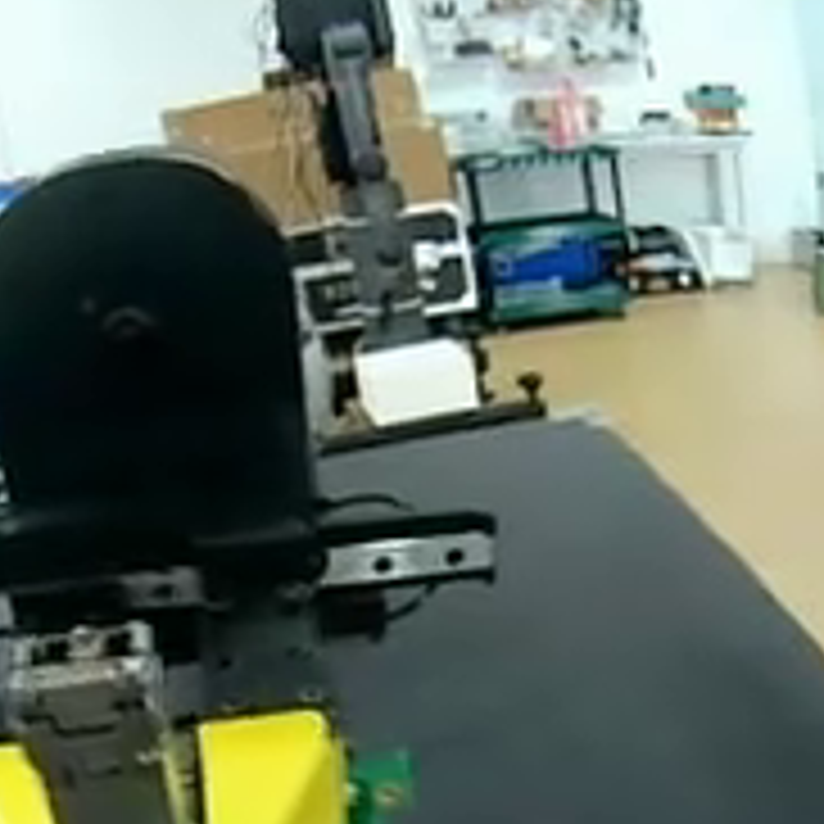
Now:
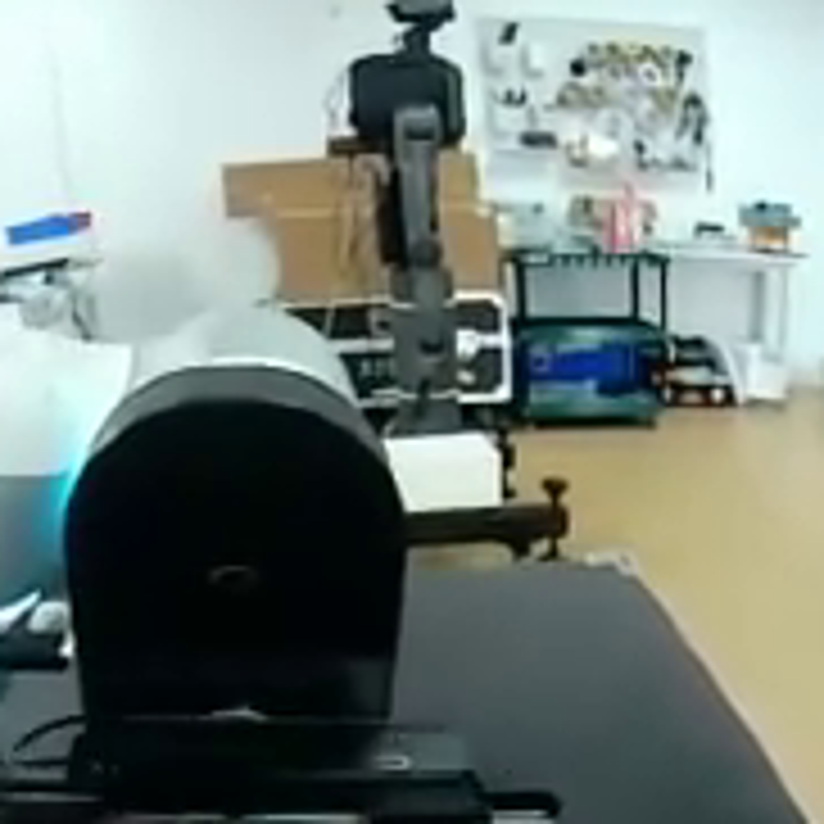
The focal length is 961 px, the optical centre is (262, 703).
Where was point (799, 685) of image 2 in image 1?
[798, 551]
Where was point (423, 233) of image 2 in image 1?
[366, 148]
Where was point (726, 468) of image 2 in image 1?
[701, 350]
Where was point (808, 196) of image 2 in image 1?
[750, 75]
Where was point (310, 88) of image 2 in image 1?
[236, 23]
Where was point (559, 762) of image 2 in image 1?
[547, 601]
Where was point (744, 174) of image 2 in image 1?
[684, 60]
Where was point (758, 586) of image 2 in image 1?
[746, 459]
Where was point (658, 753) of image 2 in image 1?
[648, 582]
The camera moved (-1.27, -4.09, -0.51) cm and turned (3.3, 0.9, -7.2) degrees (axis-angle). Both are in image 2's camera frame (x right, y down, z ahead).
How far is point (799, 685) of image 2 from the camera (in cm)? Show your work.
Same point in image 1: (798, 551)
Lens distortion: too large to triangulate
Estimated depth: about 186.4 cm
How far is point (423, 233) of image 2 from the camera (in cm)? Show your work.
Same point in image 1: (366, 148)
Lens distortion: too large to triangulate
Estimated depth: about 202.2 cm
